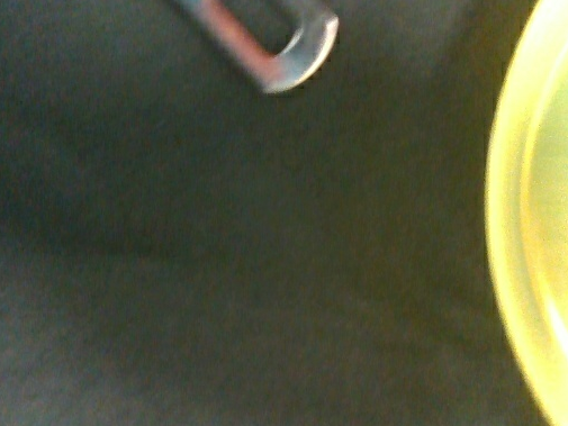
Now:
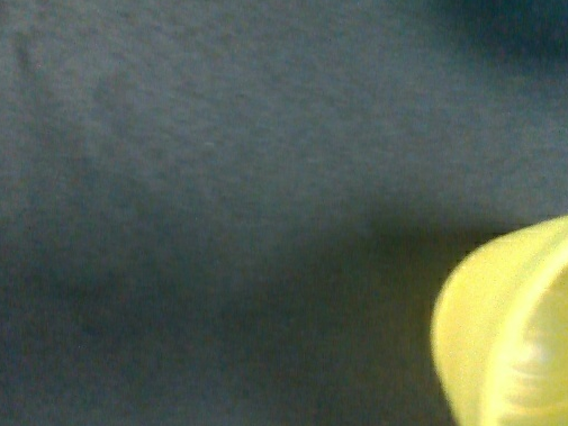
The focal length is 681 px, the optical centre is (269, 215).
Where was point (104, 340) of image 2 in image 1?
out of view
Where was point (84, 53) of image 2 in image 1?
out of view
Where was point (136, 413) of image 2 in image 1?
out of view
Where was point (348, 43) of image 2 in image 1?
out of view
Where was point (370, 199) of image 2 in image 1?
out of view
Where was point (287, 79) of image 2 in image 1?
out of view
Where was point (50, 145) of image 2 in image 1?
out of view
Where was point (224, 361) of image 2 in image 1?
out of view
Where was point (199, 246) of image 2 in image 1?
out of view
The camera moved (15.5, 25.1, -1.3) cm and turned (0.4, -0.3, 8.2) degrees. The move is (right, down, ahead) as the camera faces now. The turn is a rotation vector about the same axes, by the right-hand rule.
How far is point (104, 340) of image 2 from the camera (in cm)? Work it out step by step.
In image 1: out of view, so can't triangulate
Depth by eye ≈ 19.4 cm
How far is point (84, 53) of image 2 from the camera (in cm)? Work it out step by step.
In image 1: out of view, so can't triangulate
Depth by eye ≈ 19.4 cm
